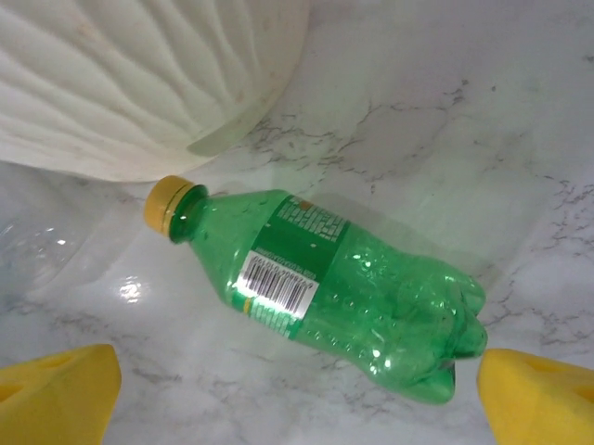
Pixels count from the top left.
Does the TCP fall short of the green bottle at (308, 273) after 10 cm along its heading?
no
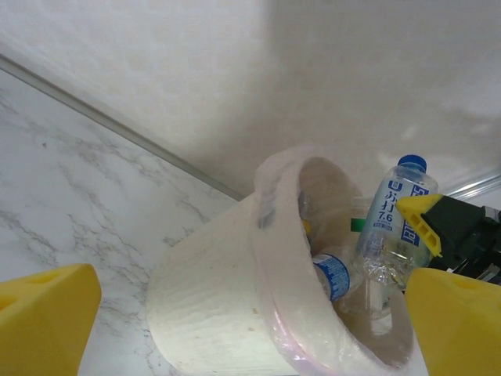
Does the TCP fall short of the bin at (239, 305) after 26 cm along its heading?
no
